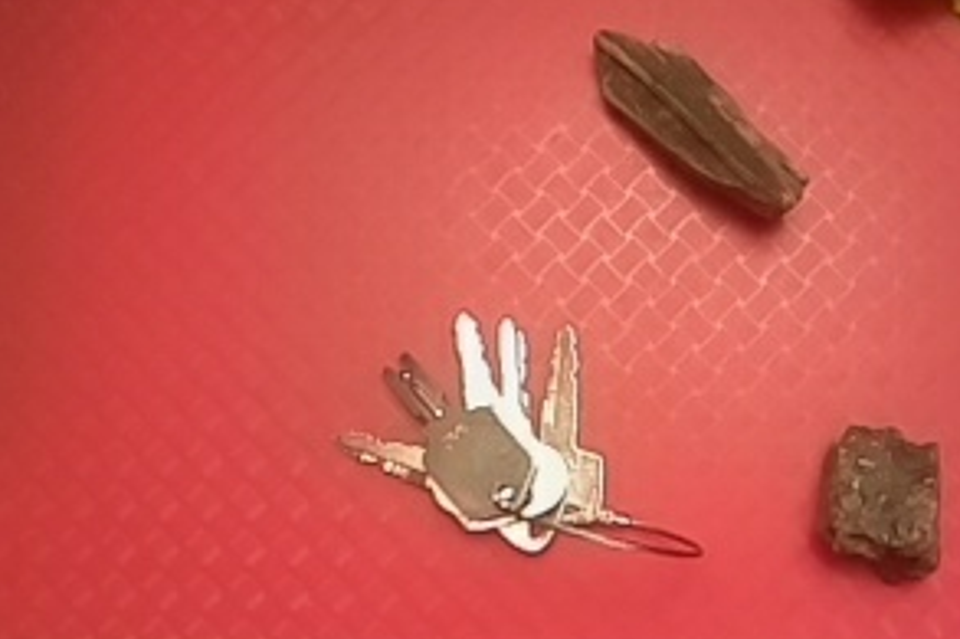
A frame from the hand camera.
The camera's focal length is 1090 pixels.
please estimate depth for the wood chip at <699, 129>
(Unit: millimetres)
About 263 millimetres.

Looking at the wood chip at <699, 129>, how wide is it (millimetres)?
The wood chip at <699, 129>: about 22 millimetres.

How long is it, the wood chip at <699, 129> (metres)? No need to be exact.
Roughly 0.06 metres.

